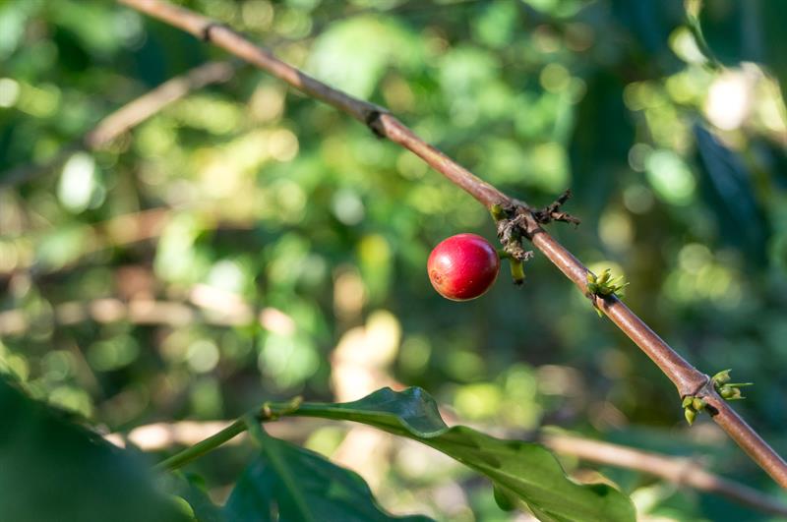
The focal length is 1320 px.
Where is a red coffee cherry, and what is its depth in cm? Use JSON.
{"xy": [463, 266], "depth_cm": 25.4}
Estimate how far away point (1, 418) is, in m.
0.179
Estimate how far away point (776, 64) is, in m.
0.355
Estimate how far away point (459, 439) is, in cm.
23.6
